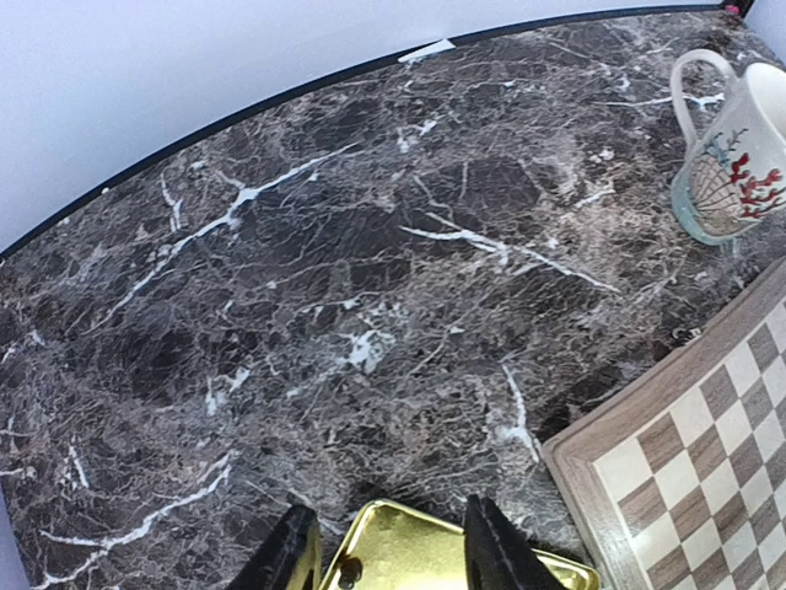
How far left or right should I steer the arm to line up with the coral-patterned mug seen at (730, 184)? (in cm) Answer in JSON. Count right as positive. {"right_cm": 24.0}
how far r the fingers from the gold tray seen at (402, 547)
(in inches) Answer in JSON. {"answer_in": 7.2}
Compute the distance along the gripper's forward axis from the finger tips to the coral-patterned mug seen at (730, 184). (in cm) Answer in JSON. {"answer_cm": 16.9}
